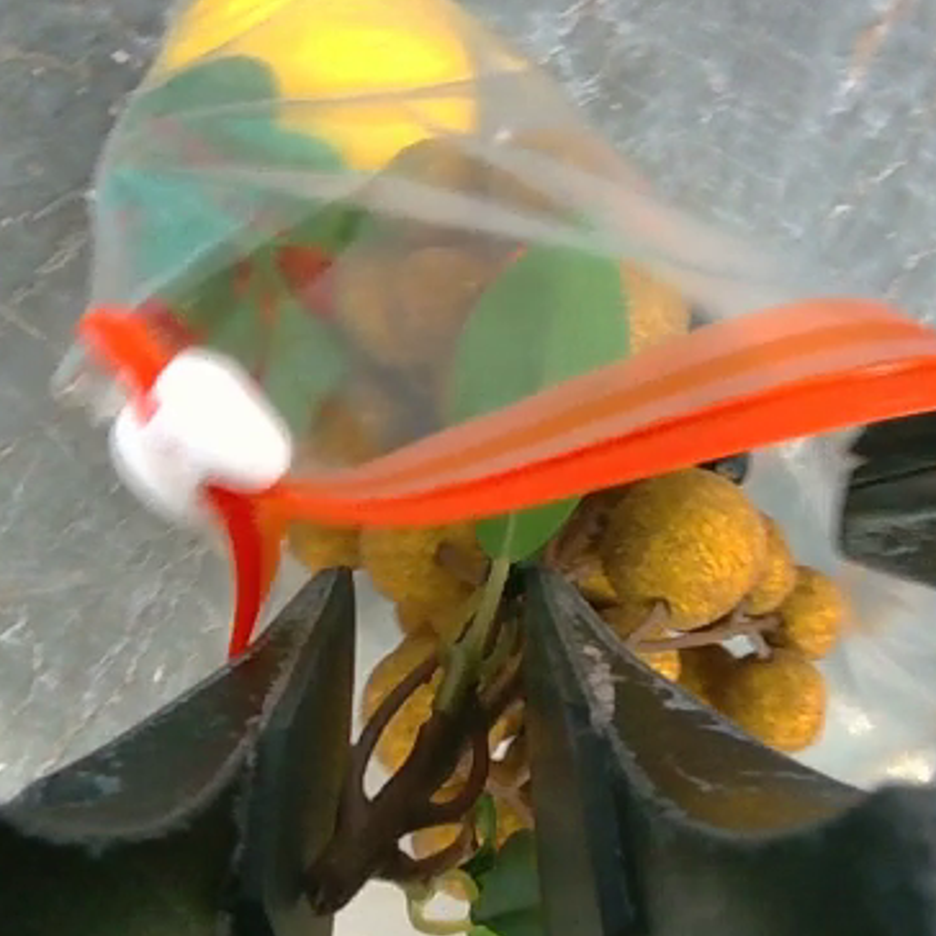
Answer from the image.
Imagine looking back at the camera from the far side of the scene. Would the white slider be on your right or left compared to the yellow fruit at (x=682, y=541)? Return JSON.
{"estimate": "right"}

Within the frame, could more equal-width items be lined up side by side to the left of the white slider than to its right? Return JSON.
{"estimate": "no"}

